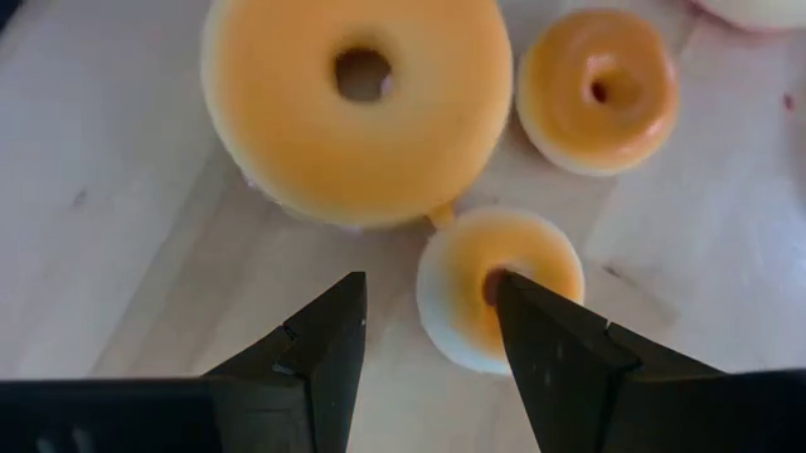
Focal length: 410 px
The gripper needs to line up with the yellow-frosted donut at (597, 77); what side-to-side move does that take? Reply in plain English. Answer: Estimate: 46mm to the right.
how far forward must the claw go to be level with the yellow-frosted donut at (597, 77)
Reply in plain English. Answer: Roughly 28mm ahead of the tips.
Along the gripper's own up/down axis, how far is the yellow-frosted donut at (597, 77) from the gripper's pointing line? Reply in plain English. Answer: Shift 54mm up to line up.
